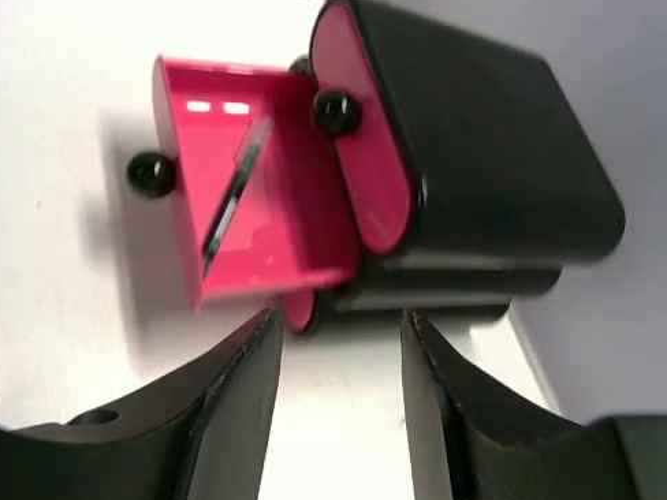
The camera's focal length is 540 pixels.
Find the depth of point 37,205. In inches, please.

14.8

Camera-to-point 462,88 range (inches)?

13.6

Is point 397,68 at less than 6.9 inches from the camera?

no

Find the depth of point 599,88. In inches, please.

19.0

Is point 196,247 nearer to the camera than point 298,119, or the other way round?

point 196,247

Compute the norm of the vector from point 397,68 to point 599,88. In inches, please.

10.4

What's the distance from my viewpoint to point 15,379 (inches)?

12.4

